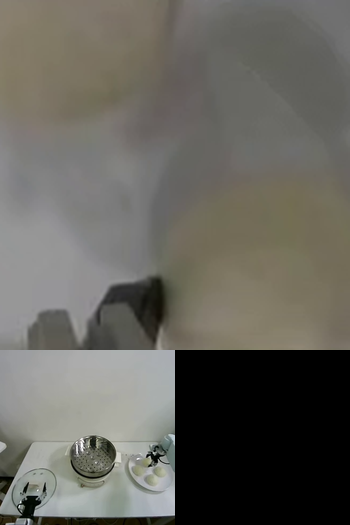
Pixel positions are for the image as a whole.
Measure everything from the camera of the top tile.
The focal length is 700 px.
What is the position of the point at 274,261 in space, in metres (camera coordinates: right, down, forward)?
(0.033, 0.028, 0.226)

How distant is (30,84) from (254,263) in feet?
0.300

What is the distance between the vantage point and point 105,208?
0.778ft

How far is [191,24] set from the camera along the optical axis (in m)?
0.235

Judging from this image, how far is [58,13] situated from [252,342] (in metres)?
0.120

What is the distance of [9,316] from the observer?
23.5 cm

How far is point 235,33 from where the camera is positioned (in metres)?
0.237

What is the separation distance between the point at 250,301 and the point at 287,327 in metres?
0.014

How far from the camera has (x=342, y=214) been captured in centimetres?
23.3

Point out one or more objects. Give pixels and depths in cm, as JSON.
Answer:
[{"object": "baozi", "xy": [270, 267], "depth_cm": 22.6}]

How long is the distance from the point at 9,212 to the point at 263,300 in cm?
8.6

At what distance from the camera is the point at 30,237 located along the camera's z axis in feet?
0.769

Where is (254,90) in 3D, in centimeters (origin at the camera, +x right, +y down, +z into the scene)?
(2.8, -2.9, 24.0)

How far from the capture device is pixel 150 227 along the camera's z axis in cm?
23.9

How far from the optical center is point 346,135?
24.4 cm
